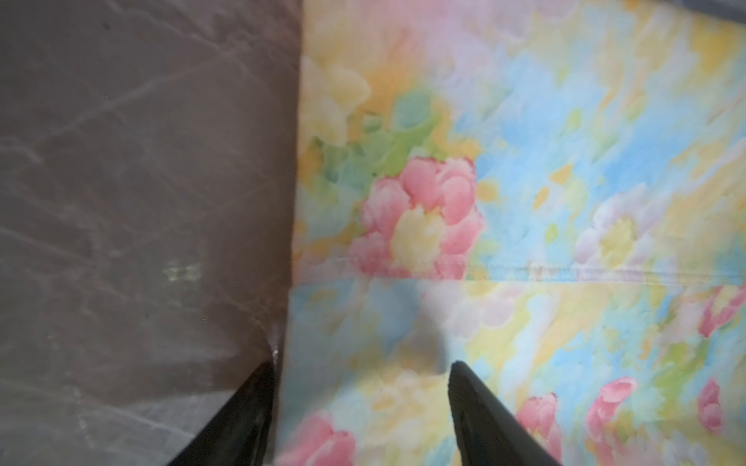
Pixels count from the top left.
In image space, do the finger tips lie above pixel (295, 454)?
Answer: yes
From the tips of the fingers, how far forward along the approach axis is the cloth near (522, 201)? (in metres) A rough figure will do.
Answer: 0.02 m
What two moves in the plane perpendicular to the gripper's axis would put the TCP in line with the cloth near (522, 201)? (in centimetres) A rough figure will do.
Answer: right: 5 cm; up: 6 cm
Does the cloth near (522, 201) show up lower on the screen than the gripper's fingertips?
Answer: no
